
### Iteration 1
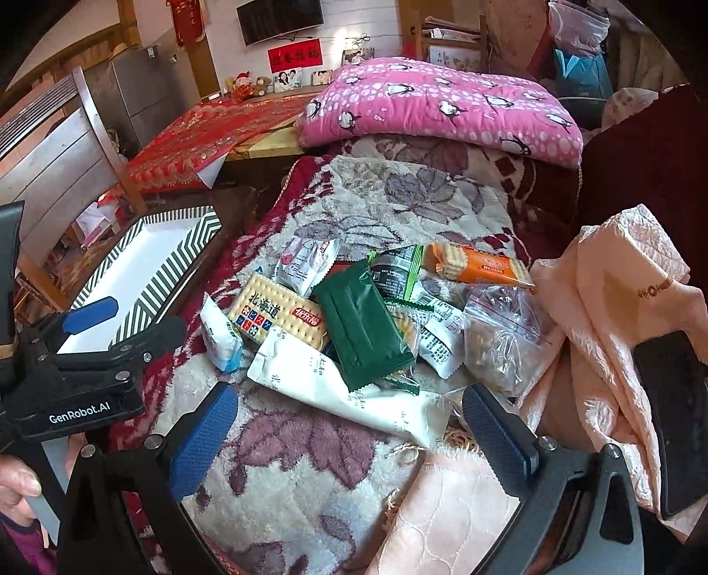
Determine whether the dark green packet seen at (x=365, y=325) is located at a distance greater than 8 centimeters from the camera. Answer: Yes.
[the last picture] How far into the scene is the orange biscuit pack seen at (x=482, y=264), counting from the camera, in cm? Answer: It's roughly 26.0 centimeters from the lens.

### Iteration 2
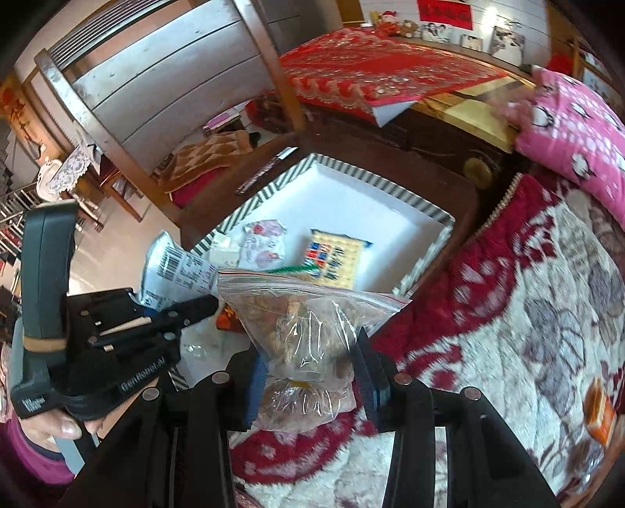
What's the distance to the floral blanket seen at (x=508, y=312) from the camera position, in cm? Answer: 18.0 centimeters, roughly.
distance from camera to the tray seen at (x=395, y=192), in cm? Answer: Depth: 25.8 centimeters.
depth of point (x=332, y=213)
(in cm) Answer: 30.3 centimeters or so.
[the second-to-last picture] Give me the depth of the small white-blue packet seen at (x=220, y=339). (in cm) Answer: The camera is 21.6 centimeters from the small white-blue packet seen at (x=220, y=339).
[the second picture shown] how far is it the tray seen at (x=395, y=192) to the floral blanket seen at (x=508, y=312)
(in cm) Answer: 18.7 centimeters or so.
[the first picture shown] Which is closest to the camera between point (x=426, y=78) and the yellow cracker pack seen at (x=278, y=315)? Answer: The yellow cracker pack seen at (x=278, y=315) is the nearer one.
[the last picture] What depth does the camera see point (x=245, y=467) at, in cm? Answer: That's 18.7 centimeters.
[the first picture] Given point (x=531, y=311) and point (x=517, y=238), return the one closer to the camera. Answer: That's point (x=531, y=311).
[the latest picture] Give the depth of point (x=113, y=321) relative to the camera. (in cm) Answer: Depth: 13.7 centimeters.
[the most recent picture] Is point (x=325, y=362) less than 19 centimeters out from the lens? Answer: Yes.
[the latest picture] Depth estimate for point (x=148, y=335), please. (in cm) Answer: It's 11.9 centimeters away.
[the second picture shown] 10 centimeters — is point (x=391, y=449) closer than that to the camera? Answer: No.
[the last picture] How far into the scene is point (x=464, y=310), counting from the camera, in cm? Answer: The depth is 21.2 centimeters.
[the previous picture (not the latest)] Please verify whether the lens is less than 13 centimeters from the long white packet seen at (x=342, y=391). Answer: No.
